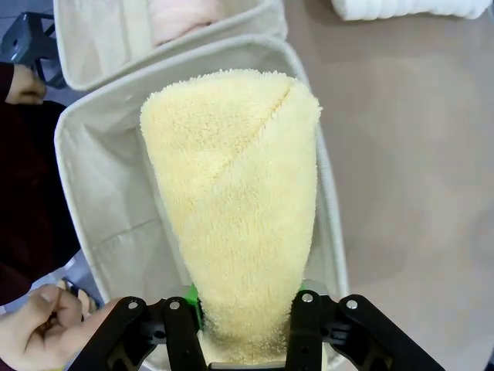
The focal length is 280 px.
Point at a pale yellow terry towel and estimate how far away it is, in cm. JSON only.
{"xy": [230, 134], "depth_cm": 8.9}
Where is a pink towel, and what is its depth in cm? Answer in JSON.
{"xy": [175, 18], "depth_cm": 23.5}
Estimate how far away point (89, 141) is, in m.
0.25
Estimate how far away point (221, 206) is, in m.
0.10
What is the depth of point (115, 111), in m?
0.25
